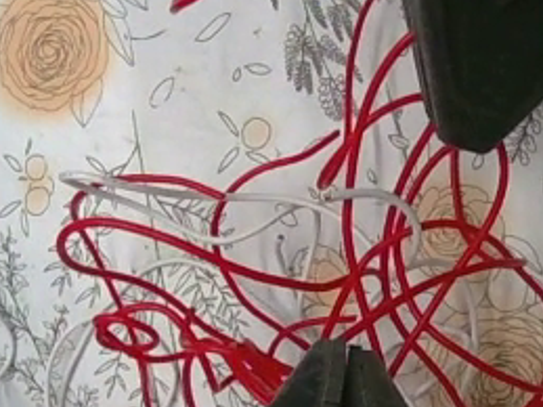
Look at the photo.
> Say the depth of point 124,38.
0.262 metres.
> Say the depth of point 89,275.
0.261 metres.
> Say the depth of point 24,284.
0.270 metres.
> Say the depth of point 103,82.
0.264 metres.
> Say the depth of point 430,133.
0.223 metres.
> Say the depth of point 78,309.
0.261 metres.
